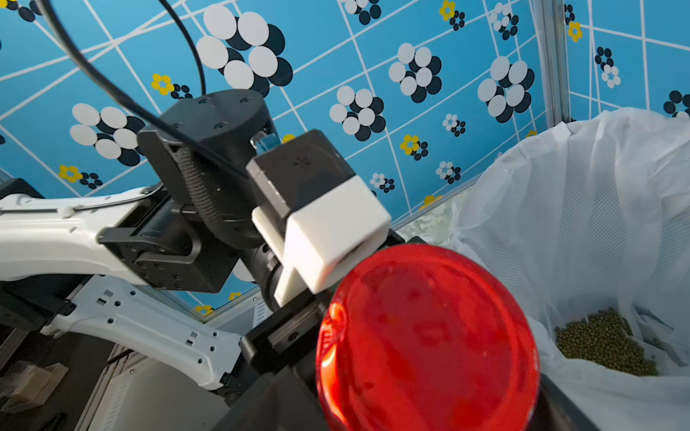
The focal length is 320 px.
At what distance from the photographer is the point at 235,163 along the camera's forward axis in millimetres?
185

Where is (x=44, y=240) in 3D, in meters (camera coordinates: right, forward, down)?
(-0.232, 0.289, 0.018)

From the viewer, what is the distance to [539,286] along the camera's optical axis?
1.240 ft

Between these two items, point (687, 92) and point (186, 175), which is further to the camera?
point (687, 92)

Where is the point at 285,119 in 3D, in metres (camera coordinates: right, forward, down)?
(-0.106, 0.621, -0.171)

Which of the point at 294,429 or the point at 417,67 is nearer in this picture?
the point at 294,429

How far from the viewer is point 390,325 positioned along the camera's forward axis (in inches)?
3.23

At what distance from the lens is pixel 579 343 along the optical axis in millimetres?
375

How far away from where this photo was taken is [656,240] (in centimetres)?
27.9

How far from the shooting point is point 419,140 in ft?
2.22

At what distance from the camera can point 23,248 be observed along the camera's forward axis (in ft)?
1.01

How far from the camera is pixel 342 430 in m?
0.07

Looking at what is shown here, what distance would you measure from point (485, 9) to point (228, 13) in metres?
0.45

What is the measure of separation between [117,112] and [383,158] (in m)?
0.47

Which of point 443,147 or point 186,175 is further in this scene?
point 443,147

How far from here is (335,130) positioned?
645 millimetres

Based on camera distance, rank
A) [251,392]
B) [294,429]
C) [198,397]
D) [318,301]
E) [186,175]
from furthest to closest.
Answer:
[198,397] > [186,175] > [318,301] > [294,429] > [251,392]

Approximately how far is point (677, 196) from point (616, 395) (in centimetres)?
20.7

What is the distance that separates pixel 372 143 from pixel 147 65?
39.6 centimetres

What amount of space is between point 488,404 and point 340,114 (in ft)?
1.98

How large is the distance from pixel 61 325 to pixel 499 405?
470 millimetres

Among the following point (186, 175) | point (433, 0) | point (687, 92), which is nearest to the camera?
point (186, 175)

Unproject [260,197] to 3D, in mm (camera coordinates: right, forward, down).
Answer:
(-30, 122, -6)
